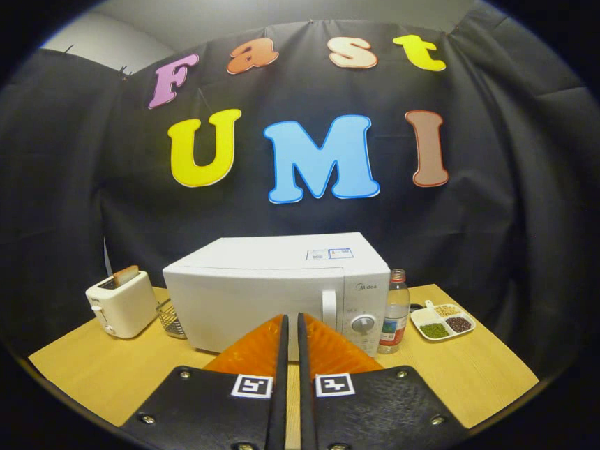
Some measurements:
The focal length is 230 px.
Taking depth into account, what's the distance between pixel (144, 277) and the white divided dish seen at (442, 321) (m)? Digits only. 0.792
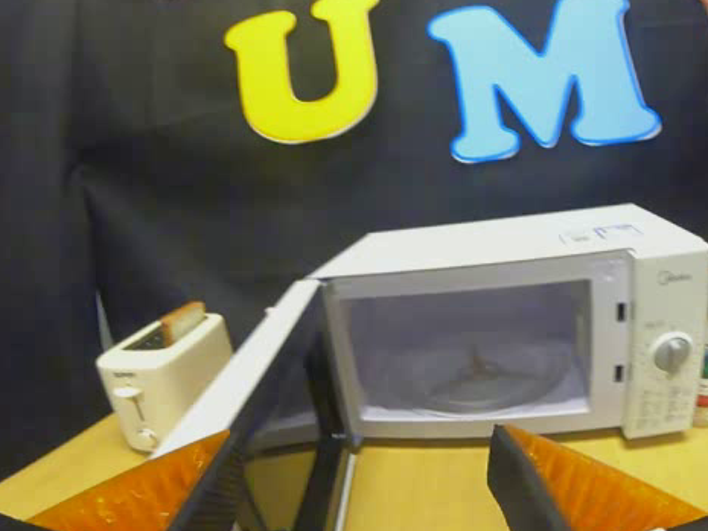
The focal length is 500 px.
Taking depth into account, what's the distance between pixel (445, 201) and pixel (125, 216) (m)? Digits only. 0.682
